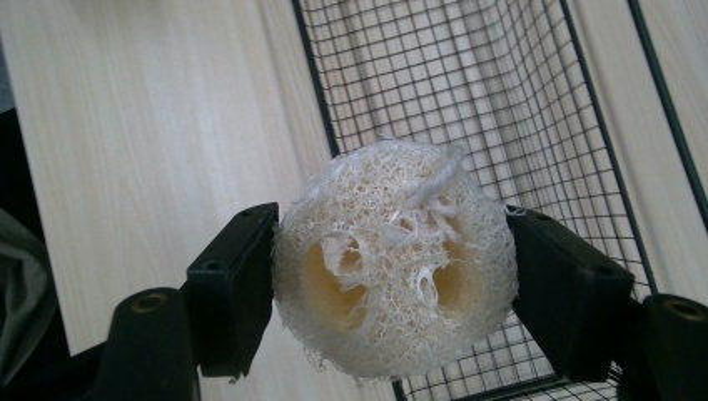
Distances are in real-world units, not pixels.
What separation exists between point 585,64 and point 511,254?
176 millimetres

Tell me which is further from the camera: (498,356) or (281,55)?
(281,55)

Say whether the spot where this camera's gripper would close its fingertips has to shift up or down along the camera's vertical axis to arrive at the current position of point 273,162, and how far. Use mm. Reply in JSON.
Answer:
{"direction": "up", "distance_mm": 36}

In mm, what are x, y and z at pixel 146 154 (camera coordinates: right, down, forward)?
(-165, -36, 288)

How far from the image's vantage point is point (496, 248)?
0.250ft

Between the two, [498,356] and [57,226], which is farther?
[57,226]

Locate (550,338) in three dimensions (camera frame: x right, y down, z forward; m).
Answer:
(0.040, 0.028, 0.074)

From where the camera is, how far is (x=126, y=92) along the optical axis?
0.958 ft

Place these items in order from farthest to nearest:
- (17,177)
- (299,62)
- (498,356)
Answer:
(17,177)
(299,62)
(498,356)

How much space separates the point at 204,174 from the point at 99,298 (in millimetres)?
127

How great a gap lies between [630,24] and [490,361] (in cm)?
27.7

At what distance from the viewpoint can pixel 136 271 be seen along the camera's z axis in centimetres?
28.2

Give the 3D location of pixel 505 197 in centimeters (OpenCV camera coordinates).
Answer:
(11.4, -0.2, 27.1)

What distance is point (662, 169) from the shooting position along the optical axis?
0.267m

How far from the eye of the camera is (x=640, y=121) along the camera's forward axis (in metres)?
0.270

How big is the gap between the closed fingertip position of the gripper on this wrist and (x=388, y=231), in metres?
0.040

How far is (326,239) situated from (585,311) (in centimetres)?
5.0

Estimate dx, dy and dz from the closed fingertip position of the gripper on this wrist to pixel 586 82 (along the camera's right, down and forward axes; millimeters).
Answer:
(121, -72, 88)

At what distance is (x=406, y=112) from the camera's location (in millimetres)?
279

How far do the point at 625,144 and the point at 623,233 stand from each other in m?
0.066

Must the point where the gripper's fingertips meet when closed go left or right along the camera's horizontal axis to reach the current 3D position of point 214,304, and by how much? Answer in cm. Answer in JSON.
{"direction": "left", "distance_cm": 3.4}

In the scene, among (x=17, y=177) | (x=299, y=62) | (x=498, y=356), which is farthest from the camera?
(x=17, y=177)

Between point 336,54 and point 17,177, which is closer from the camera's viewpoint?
point 336,54

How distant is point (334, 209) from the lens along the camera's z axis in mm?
73

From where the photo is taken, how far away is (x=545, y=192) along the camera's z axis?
0.270m

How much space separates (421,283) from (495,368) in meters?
0.235

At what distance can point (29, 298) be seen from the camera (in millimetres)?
365
